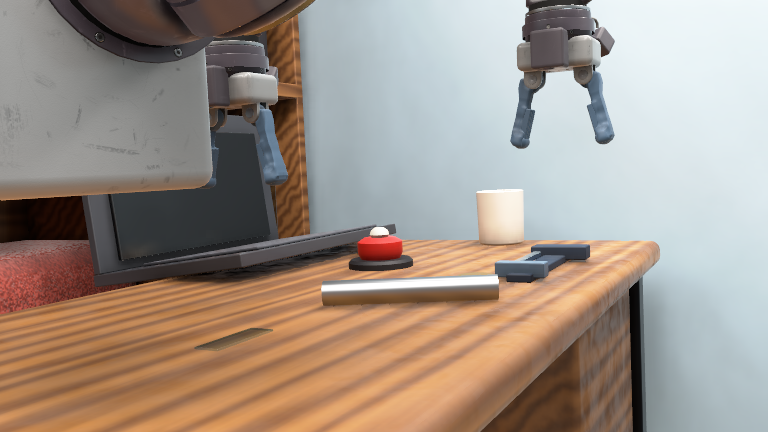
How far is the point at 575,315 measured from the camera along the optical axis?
699mm

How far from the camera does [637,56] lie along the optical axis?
1.288m

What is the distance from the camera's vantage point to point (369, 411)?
0.426 m

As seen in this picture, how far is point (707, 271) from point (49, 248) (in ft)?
3.585

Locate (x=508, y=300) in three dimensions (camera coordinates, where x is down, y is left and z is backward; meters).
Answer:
(0.086, -0.126, -0.745)

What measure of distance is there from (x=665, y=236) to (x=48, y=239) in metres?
1.159

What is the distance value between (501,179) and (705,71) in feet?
1.323

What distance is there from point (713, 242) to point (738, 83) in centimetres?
26.8

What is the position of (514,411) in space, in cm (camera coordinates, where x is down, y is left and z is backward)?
(24.1, -16.1, -90.7)

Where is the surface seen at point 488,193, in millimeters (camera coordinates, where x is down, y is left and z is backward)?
(-38, -174, -1227)

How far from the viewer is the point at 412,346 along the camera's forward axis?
574 millimetres

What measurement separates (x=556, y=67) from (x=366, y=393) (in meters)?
0.395

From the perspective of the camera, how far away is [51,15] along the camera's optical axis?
33.8cm

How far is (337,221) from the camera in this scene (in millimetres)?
1606

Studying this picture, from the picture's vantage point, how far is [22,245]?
122.7cm

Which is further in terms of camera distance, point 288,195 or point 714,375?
point 288,195

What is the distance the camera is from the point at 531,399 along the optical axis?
35.24 inches

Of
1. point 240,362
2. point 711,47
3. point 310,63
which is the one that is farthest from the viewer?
point 310,63

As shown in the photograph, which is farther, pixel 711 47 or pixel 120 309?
pixel 711 47

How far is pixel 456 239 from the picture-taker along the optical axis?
58.15 inches

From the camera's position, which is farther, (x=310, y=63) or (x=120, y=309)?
(x=310, y=63)

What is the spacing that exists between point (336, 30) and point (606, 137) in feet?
3.202

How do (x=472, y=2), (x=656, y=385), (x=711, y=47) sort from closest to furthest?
1. (x=711, y=47)
2. (x=656, y=385)
3. (x=472, y=2)
